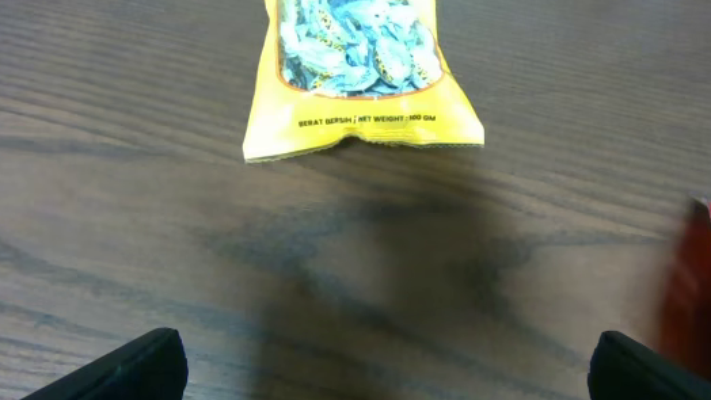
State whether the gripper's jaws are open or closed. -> open
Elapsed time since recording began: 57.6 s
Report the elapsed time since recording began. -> The elapsed time is 57.6 s.
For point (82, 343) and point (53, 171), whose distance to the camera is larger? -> point (53, 171)
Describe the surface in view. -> It is a dark brown wooden surface with visible grain.
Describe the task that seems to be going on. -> The gripper seems to be approaching or moving near a packet on the table, perhaps to pick it up.
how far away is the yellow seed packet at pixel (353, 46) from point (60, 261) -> ~164 mm
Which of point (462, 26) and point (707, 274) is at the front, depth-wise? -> point (707, 274)
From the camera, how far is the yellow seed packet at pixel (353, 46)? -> ~210 mm
